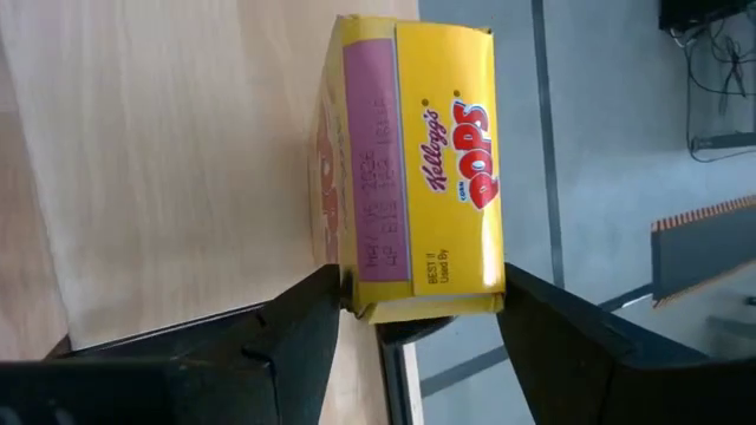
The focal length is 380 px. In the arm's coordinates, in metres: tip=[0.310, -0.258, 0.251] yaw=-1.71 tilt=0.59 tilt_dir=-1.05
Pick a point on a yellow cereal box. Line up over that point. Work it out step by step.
Yellow cereal box: pixel (405, 200)
Spot straight below the gripper: (423, 277)
Gap right in the picture ~ -0.017 m
Gap up in the picture ~ 0.022 m
Picture right, in the arm's axes = (cos(yaw), sin(yaw)) = (cos(-1.71), sin(-1.71)) = (-0.139, -0.990)
Picture up, in the arm's axes = (-sin(yaw), cos(yaw)) = (0.990, -0.139)
Move = gap right * picture right + gap up * picture up = -0.017 * (-0.139, -0.990) + 0.022 * (0.990, -0.139) = (0.024, 0.014) m
Goal = tip + move = (0.310, -0.258) + (0.024, 0.014) = (0.334, -0.244) m
Distance to move = sqrt(0.024**2 + 0.014**2) = 0.028 m
Lined up to begin with (within 0.02 m)? 0.028 >= 0.02, so no
